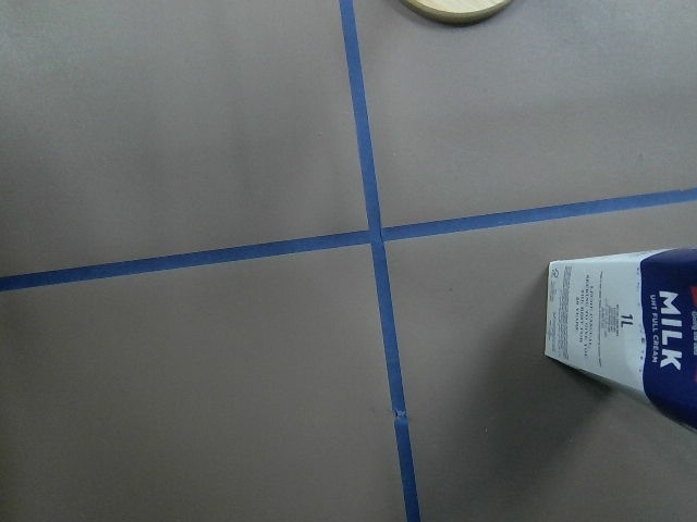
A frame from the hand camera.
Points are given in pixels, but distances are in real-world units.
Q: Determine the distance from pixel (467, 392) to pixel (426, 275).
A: 0.091 metres
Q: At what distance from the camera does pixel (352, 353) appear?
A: 0.369 metres
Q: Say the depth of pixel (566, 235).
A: 0.375 metres
